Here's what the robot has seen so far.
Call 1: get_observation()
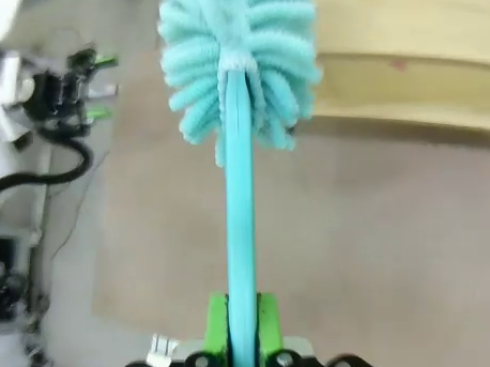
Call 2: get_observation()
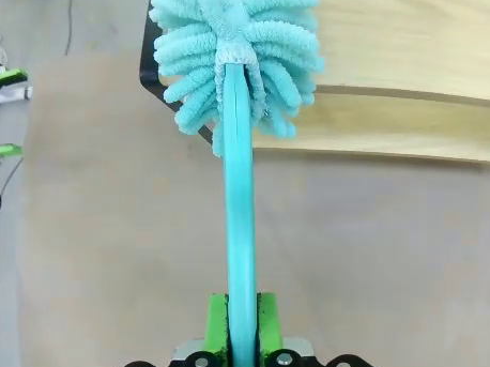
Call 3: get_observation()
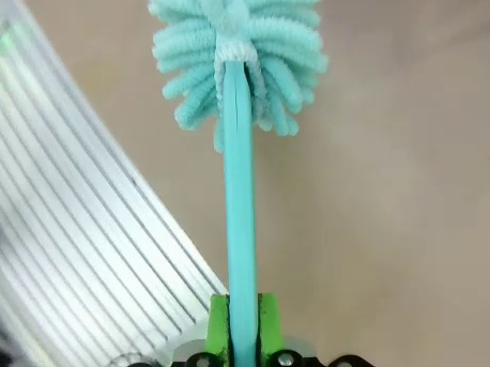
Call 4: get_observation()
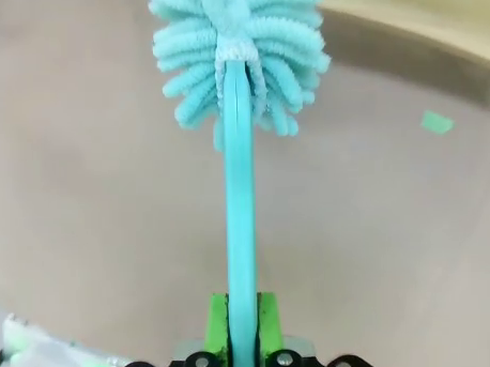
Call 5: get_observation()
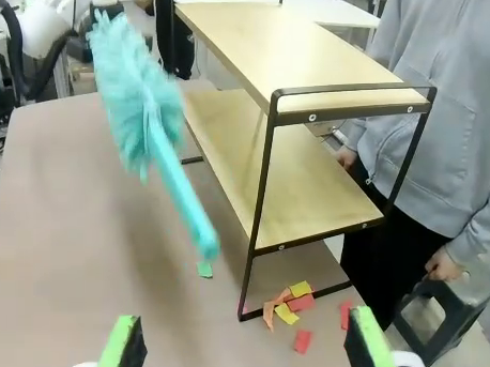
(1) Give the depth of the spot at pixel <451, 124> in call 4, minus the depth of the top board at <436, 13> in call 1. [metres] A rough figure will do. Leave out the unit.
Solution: 0.10
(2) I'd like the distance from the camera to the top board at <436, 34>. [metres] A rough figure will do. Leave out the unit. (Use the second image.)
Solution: 0.19
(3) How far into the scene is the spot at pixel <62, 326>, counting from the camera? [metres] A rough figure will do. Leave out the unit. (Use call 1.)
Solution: 2.10
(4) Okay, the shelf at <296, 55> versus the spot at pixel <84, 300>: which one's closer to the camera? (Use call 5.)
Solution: shelf at <296, 55>
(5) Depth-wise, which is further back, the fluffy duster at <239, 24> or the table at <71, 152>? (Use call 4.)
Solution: table
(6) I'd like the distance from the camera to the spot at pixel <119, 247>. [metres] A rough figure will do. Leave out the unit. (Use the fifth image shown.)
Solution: 0.63
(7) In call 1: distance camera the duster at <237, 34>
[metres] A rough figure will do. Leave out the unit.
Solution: 0.13
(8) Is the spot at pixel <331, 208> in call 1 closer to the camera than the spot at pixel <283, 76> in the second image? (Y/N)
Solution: N.
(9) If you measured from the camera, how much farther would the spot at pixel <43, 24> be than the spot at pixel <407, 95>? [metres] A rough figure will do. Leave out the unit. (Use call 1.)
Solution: 1.60
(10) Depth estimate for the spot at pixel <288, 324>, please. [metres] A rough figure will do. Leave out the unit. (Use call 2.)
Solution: 0.52
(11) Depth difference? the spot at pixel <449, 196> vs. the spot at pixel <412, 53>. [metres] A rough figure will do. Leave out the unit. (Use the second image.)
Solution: 0.29
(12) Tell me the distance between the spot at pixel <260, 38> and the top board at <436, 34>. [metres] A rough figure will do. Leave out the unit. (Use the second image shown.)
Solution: 0.13
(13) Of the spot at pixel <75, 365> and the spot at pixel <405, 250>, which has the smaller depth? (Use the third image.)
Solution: spot at pixel <405, 250>
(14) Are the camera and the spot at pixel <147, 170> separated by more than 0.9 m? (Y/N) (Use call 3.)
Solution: N.
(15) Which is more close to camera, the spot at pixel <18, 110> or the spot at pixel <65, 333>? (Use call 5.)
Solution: spot at pixel <65, 333>
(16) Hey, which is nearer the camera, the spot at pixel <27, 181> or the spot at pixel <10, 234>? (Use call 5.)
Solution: spot at pixel <10, 234>
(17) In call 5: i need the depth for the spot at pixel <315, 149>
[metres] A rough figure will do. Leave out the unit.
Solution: 0.58
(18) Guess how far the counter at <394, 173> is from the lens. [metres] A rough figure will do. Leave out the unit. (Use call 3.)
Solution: 0.34
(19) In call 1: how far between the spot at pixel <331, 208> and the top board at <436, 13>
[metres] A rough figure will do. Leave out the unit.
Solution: 0.40
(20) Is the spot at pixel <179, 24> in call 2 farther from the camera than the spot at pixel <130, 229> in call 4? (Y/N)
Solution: N.
